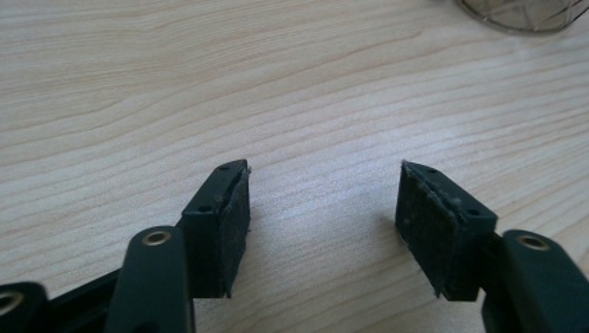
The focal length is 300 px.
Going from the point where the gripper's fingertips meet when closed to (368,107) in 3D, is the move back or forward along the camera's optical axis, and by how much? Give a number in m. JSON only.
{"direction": "forward", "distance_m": 0.024}

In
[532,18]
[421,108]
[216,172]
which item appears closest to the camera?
[216,172]

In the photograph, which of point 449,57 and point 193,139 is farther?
point 449,57

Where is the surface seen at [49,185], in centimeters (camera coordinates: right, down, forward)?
(-9.2, 0.7, 11.2)

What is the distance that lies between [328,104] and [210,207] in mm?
85

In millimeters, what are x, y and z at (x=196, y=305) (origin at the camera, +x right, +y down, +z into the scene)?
(-30, 43, 92)

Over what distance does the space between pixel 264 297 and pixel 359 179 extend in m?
0.055

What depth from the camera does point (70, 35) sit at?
156mm

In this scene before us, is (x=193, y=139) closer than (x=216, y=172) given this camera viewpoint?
No

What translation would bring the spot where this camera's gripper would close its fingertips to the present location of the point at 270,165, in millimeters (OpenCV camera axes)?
(-20, -7, 6)

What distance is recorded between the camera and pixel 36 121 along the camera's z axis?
0.127 metres

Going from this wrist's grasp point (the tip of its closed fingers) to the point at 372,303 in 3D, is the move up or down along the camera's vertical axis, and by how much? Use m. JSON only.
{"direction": "down", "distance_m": 0.036}

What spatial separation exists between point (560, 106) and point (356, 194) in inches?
4.41

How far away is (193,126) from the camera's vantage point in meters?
0.128

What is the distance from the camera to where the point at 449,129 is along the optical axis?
0.429 feet

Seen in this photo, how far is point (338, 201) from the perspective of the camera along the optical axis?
0.112m

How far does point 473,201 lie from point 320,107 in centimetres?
8.0

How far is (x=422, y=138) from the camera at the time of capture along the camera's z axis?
128 mm

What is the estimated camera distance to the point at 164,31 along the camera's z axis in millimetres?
160

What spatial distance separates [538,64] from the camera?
0.154 meters

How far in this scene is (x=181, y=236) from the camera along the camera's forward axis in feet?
0.209

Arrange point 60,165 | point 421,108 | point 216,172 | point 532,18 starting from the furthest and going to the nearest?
point 532,18, point 421,108, point 60,165, point 216,172

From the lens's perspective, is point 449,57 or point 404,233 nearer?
point 404,233

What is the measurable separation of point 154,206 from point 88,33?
113 millimetres

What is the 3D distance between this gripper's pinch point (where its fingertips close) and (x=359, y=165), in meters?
0.019

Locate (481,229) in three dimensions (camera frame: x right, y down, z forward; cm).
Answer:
(4.1, 1.4, 6.5)

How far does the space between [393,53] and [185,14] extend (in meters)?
0.117
